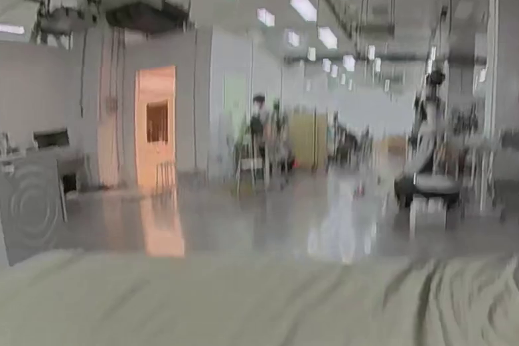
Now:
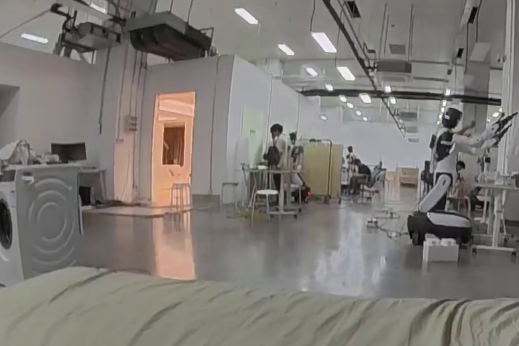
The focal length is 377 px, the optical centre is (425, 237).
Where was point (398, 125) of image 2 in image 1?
[384, 89]
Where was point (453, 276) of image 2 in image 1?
[442, 241]
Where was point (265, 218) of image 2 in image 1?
[252, 191]
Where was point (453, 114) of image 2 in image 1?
[438, 74]
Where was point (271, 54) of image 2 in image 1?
[251, 23]
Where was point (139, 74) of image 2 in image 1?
[117, 54]
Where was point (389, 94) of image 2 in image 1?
[374, 58]
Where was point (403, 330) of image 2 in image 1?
[379, 291]
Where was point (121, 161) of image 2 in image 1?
[104, 144]
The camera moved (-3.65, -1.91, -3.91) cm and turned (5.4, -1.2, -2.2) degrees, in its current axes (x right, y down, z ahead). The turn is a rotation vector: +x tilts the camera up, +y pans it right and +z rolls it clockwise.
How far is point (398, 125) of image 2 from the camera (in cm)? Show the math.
In image 1: (384, 89)
Lens distortion: too large to triangulate
Estimated depth ≈ 692.2 cm
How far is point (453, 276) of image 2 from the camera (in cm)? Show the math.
In image 1: (442, 241)
Lens distortion: small
Without the rotation = (442, 241) rotated by (-5.4, 1.2, 2.2) degrees = (449, 278)
Shift in x = 449 - 453 = -4 px, too small to triangulate
Estimated depth ≈ 310.8 cm
